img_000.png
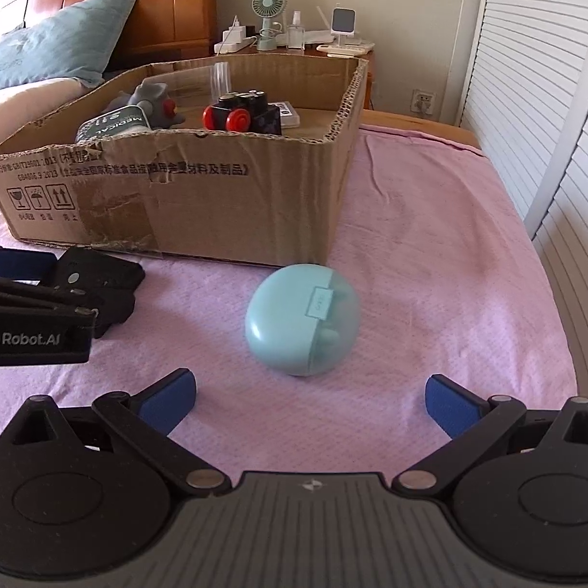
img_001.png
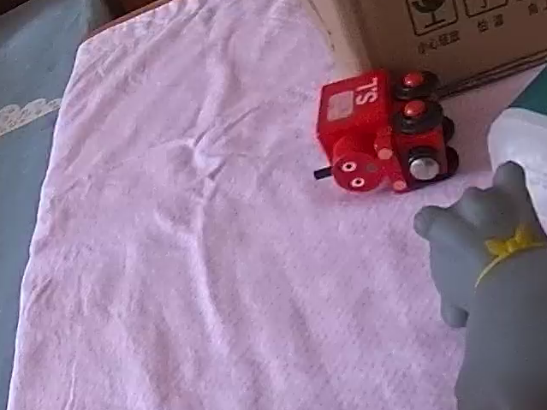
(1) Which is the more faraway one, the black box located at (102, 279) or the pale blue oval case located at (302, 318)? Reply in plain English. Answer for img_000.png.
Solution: The black box is further.
